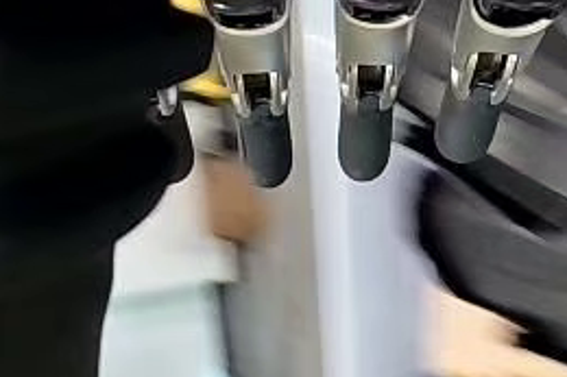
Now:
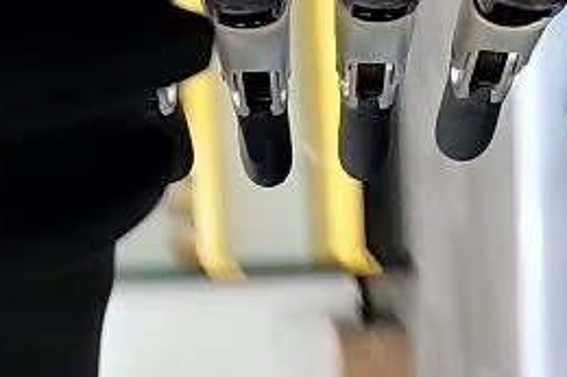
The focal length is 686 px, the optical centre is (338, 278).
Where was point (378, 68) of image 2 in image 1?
on the gripper
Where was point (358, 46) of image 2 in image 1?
on the gripper
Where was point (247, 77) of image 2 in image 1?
on the gripper
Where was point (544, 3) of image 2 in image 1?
on the gripper
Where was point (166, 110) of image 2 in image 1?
on the gripper
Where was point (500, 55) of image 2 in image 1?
on the gripper
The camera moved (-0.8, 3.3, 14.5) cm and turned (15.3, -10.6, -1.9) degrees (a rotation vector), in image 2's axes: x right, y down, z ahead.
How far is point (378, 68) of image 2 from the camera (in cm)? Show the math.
In image 1: it moves with the camera, so can't triangulate
Depth ≈ 14.7 cm
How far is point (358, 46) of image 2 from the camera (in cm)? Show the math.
In image 1: it moves with the camera, so can't triangulate
Depth ≈ 14.0 cm
